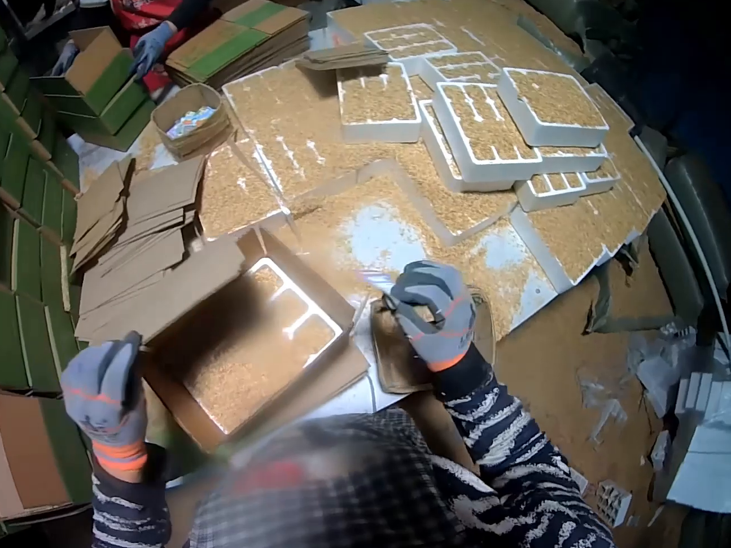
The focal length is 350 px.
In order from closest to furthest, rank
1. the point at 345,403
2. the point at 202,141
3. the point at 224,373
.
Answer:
the point at 224,373, the point at 345,403, the point at 202,141

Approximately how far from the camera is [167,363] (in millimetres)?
478

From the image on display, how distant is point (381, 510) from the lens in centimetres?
24.4

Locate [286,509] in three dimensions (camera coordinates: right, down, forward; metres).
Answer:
(-0.059, 0.218, 0.260)

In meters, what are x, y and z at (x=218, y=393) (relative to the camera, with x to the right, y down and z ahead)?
(-0.214, 0.184, 0.470)

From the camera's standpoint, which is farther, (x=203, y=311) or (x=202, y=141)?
(x=202, y=141)

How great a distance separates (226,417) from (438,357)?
32.0 centimetres

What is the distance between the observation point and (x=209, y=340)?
0.499 metres

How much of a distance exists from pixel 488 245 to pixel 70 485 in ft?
3.229

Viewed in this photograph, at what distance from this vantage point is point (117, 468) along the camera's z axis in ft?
0.826

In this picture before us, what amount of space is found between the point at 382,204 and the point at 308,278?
1.148ft

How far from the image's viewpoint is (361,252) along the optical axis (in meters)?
0.790

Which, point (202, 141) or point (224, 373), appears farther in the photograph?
point (202, 141)

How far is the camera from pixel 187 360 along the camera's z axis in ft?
1.588

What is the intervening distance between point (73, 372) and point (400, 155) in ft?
2.505

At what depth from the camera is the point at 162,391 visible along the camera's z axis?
461mm

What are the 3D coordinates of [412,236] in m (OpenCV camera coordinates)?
(0.111, -0.086, 0.802)

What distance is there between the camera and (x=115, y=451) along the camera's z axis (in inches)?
10.05

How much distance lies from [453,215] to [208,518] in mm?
700

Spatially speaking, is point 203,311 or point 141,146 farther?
point 141,146

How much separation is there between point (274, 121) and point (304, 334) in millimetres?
582

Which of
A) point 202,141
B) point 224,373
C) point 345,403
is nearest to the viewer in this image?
point 224,373

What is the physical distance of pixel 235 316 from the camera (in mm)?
515
